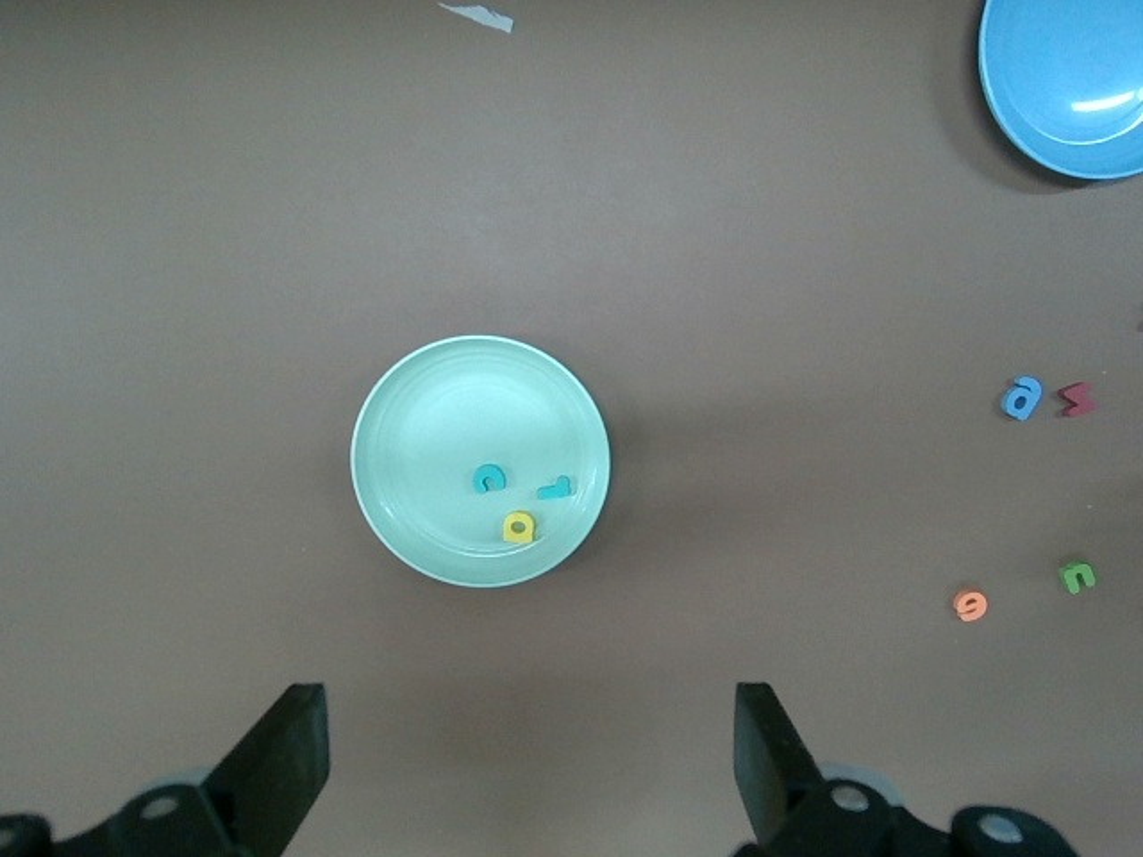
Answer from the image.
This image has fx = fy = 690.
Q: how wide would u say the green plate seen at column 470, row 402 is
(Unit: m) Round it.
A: 0.20 metres.
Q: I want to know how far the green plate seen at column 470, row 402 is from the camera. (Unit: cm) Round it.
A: 54 centimetres.
